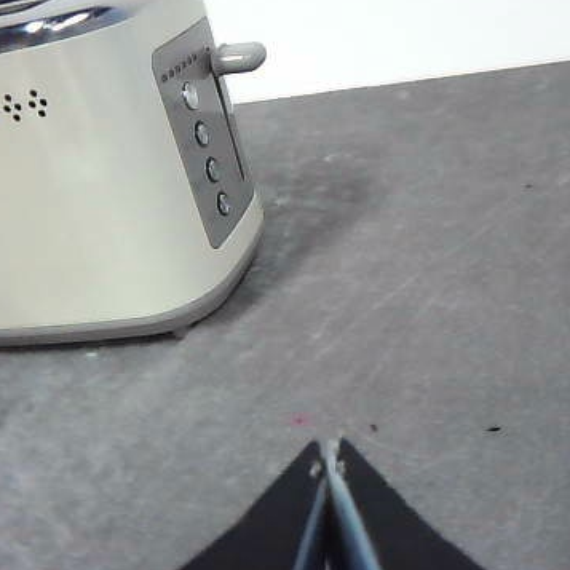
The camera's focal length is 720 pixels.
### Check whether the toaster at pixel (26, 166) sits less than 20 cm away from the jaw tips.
no

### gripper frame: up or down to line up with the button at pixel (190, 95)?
up

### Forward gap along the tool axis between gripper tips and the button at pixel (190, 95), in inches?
11.6 in

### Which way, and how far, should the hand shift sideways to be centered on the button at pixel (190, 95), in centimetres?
left: 7.3 cm

